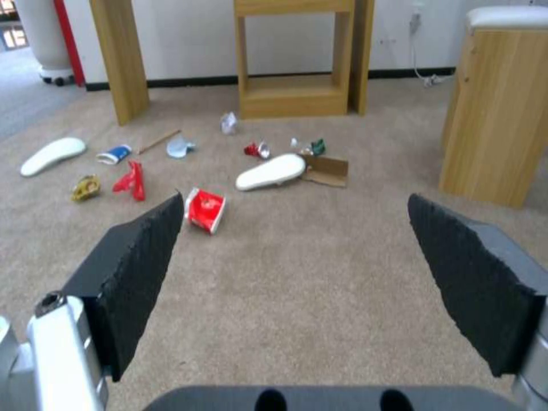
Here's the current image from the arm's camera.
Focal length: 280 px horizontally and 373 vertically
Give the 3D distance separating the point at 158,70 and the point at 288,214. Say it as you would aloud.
one hundred sixty-three centimetres
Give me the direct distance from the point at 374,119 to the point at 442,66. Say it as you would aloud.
ninety-nine centimetres
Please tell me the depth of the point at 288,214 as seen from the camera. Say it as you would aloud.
eighty-eight centimetres
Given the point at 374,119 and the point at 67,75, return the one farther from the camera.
the point at 67,75
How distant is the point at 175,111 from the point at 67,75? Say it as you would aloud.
one hundred twenty-eight centimetres
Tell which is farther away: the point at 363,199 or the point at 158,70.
the point at 158,70
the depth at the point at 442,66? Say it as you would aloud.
one hundred ninety-nine centimetres
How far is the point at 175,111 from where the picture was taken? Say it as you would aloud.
one hundred sixty-four centimetres
